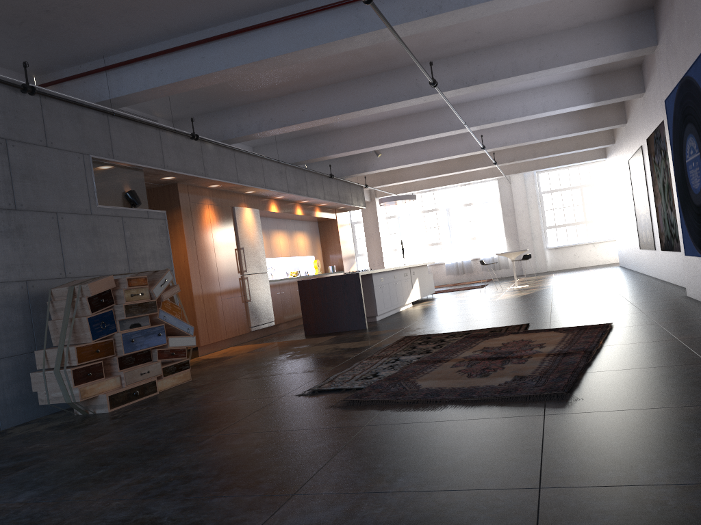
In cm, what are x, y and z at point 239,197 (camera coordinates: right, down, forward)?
(-252, -144, 1120)

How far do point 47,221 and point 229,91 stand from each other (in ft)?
12.8

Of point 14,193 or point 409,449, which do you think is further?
point 14,193

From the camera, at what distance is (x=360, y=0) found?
6.33 m

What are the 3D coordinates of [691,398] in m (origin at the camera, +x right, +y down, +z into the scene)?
(1.79, 0.70, 3.44)

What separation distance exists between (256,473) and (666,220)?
31.1ft

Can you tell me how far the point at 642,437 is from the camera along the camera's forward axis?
2.91 metres

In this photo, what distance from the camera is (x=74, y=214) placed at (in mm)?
6611

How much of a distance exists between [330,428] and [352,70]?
6539 mm

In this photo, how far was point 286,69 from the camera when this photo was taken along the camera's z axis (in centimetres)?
862

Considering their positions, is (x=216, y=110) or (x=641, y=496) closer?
(x=641, y=496)

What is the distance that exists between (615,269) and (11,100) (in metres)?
15.9

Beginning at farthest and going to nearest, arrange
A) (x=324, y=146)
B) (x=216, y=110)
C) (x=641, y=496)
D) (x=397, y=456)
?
(x=324, y=146)
(x=216, y=110)
(x=397, y=456)
(x=641, y=496)

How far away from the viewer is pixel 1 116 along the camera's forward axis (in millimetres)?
5872

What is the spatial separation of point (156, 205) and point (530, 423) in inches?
303

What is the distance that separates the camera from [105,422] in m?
5.14

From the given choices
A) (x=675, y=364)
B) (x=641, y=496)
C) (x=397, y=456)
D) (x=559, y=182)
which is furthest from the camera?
(x=559, y=182)

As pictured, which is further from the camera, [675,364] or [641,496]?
[675,364]

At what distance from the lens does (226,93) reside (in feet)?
30.6

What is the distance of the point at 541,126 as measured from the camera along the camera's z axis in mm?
14249

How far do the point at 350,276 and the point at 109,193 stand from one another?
4.16 meters

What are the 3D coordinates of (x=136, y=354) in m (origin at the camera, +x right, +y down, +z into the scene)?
(-2.47, 0.81, 6.24)

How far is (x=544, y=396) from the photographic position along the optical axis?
3870 millimetres
